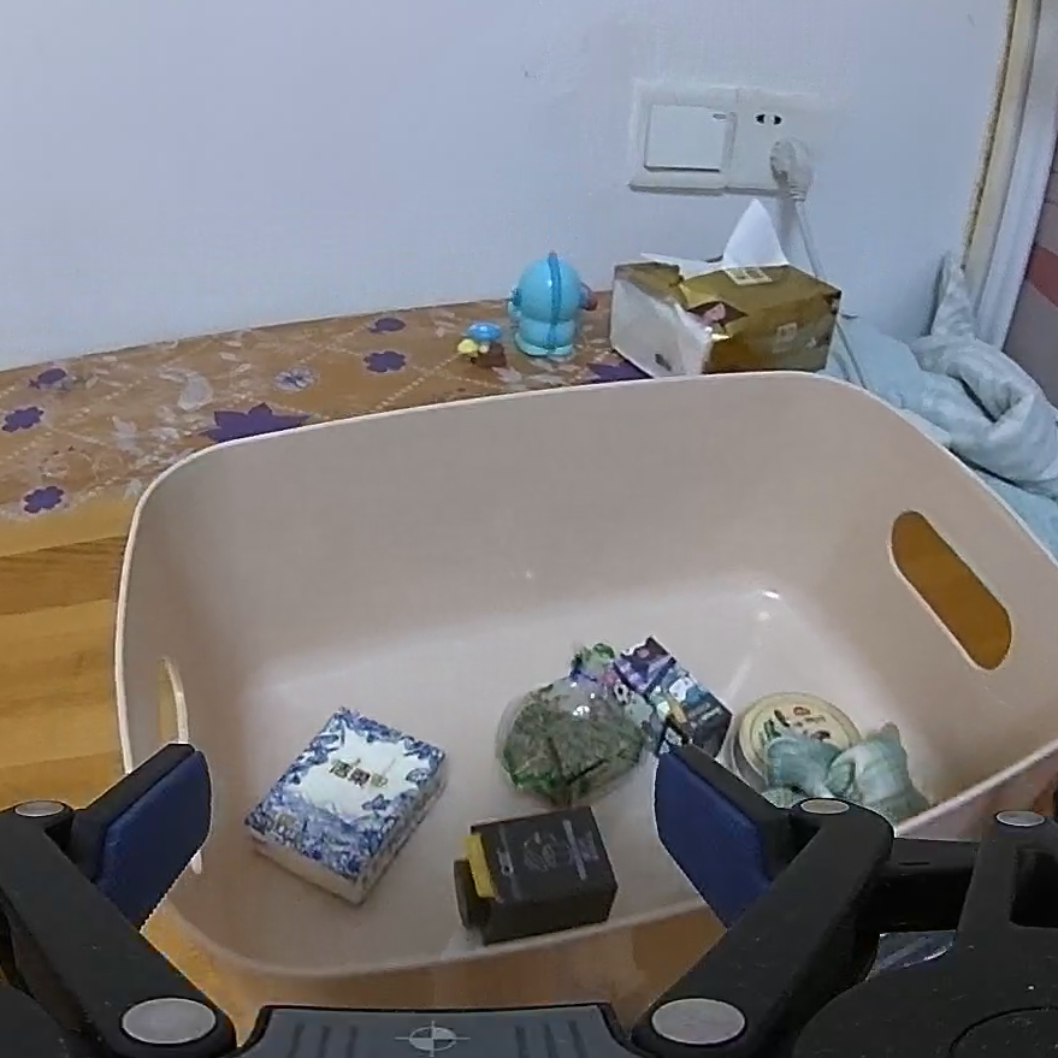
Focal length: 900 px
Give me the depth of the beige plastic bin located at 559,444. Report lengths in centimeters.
35.0 centimeters
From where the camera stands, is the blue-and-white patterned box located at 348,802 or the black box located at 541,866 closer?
The black box
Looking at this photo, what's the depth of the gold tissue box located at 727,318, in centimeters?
53.3 centimeters
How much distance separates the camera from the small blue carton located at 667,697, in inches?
13.4 inches
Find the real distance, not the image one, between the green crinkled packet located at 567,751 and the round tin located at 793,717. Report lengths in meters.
0.098 meters
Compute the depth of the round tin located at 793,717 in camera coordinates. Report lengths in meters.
0.335 meters
